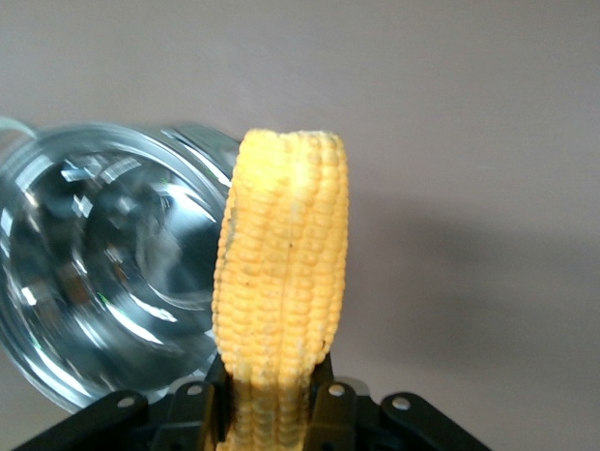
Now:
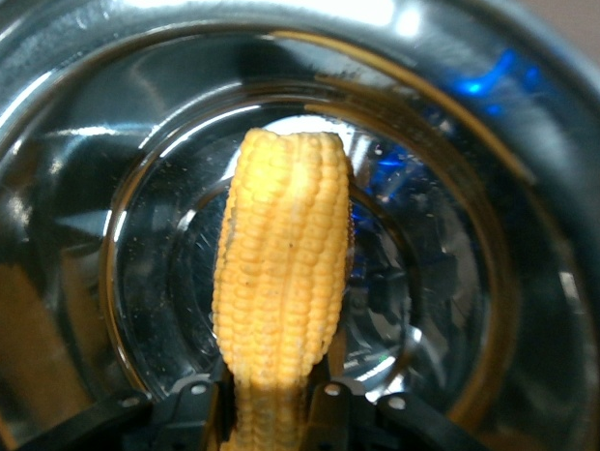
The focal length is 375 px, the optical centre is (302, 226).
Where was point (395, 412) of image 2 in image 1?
on the gripper
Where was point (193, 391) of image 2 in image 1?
on the gripper
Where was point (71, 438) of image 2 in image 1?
on the gripper
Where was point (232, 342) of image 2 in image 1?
moved
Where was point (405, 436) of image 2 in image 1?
on the gripper
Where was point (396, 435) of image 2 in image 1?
on the gripper
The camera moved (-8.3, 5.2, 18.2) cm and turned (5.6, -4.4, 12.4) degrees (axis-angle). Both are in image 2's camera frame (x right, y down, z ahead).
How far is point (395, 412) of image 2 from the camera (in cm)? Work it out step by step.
In image 1: it moves with the camera, so can't triangulate
Depth by eye ≈ 10.4 cm
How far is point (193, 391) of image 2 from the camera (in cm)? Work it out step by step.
In image 1: it moves with the camera, so can't triangulate
Depth by eye ≈ 11.6 cm
